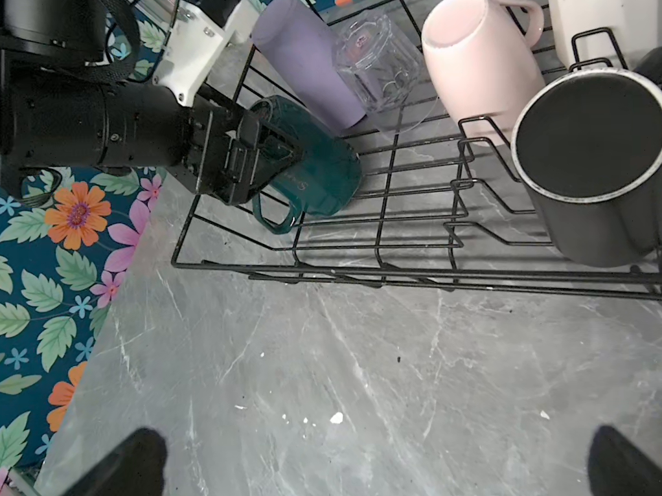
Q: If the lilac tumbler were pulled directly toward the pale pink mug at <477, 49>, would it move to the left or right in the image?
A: Right
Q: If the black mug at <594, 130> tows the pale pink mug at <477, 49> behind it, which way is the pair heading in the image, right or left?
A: Right
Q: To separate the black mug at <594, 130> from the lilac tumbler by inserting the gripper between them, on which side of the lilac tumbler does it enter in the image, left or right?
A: Right
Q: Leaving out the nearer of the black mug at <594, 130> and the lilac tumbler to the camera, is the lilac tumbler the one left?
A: Yes
